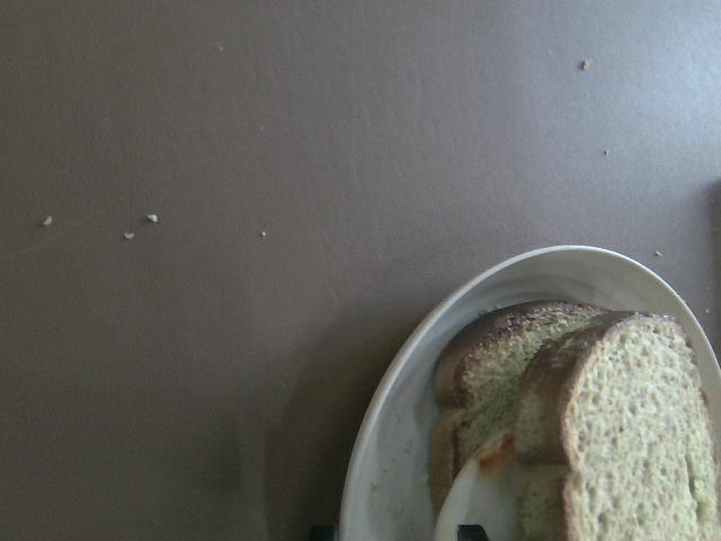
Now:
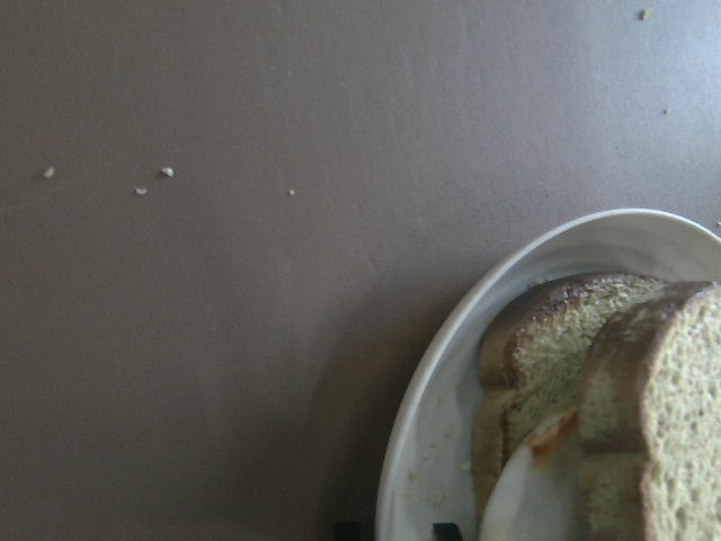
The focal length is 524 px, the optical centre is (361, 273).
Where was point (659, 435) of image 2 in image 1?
[580, 449]
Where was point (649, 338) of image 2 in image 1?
[571, 365]
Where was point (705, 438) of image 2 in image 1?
[626, 452]
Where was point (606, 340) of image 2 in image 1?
[537, 366]
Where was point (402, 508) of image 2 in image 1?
[363, 516]
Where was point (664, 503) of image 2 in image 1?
[585, 509]
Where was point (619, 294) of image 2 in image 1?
[558, 321]
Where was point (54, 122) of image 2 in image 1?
[51, 177]
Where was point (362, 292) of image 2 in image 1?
[327, 321]
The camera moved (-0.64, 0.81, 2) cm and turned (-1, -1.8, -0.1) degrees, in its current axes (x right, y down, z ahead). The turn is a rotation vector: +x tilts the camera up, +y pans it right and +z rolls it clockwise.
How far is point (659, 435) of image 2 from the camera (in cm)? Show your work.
Match in image 1: (580, 449)
Lens distortion: small
With the camera's turn undone = (580, 449) rotated by (1, 1.8, 0.1) degrees = (598, 442)
Shift in x = 598 - 659 = -61 px
Pixels from centre = 598 - 361 = 237 px
Depth = (focal length * move right - pixels from centre * move ahead) / shift = (524 * (-0.64) - 237 * 2) / (-61) = (-335.36 - 474) / (-61) = -809.36 / (-61) = 13.3 cm
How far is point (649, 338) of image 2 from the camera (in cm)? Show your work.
Match in image 1: (571, 365)
Lens distortion: small
With the camera's turn undone = (571, 365) rotated by (1, 1.8, 0.1) degrees = (590, 357)
Shift in x = 590 - 649 = -59 px
Pixels from centre = 590 - 361 = 229 px
Depth = (focal length * move right - pixels from centre * move ahead) / shift = (524 * (-0.64) - 229 * 2) / (-59) = (-335.36 - 458) / (-59) = -793.36 / (-59) = 13.4 cm
